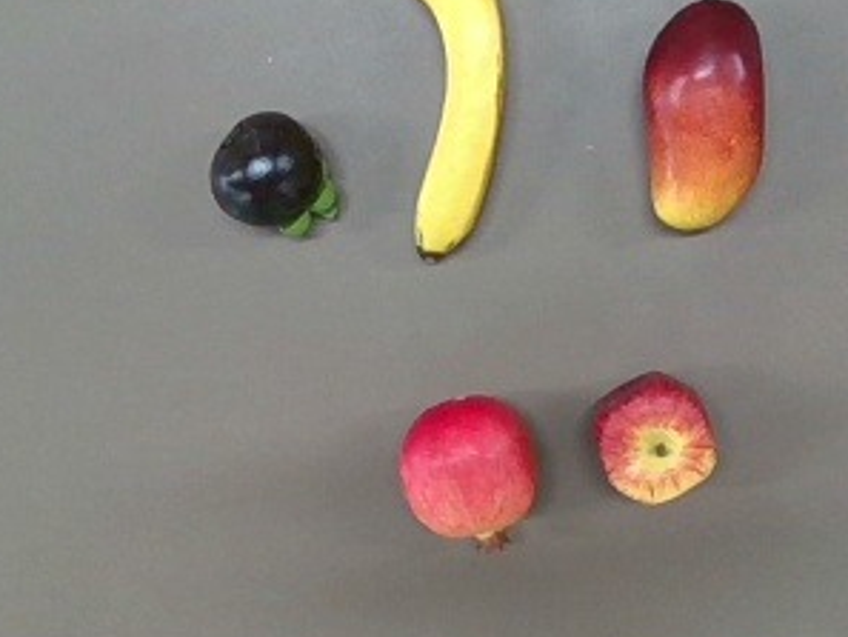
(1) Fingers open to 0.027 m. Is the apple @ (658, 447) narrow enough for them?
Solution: No
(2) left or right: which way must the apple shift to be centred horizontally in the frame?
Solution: Left
